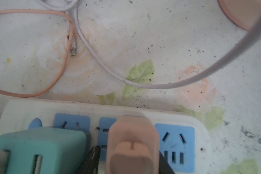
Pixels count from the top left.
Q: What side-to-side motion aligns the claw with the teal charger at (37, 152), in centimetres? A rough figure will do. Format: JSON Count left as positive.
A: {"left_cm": 4}
